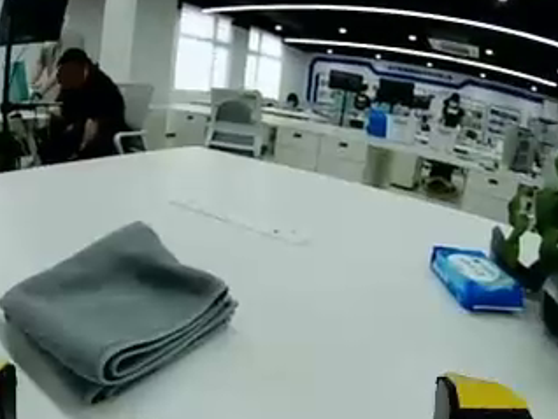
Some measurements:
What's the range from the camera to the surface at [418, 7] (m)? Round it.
It's 4.41 metres away.

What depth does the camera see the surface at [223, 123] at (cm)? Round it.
Depth: 301 centimetres.

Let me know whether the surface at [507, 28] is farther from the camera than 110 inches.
Yep.

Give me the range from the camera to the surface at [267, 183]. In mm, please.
Roughly 1020 millimetres.

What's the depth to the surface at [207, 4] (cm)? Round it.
Approximately 514 centimetres.

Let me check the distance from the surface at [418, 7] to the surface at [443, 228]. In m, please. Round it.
About 4.85 metres, straight-line.

